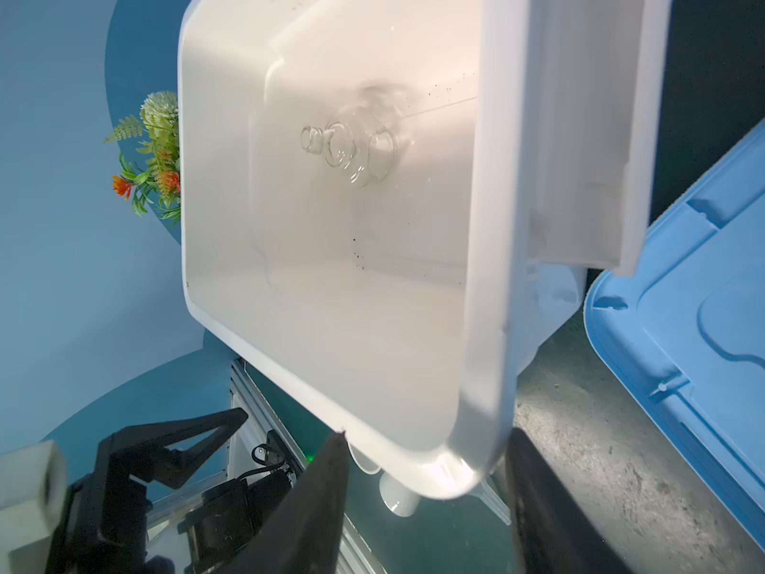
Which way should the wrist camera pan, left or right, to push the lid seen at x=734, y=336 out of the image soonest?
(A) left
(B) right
A
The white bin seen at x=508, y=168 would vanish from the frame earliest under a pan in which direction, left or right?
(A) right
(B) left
B
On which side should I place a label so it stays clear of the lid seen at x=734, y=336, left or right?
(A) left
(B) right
A
